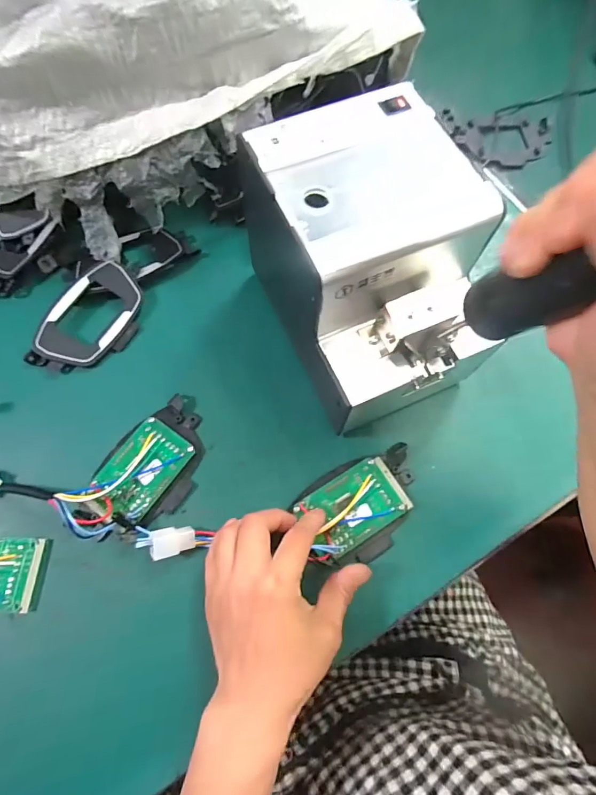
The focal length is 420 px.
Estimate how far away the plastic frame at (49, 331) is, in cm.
36.0
